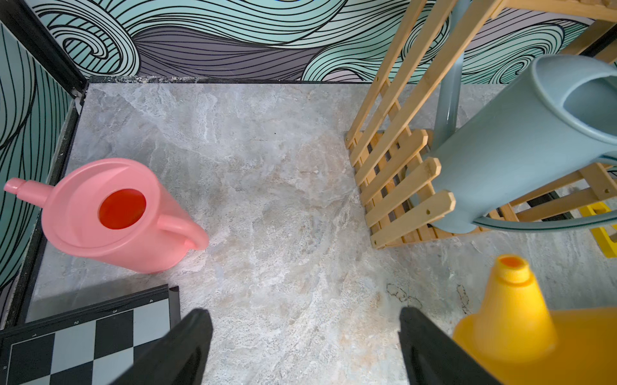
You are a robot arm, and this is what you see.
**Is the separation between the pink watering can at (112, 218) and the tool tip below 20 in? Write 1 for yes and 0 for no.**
1

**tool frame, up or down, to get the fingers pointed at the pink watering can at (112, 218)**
down

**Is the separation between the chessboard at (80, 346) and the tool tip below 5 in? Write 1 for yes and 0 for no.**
0

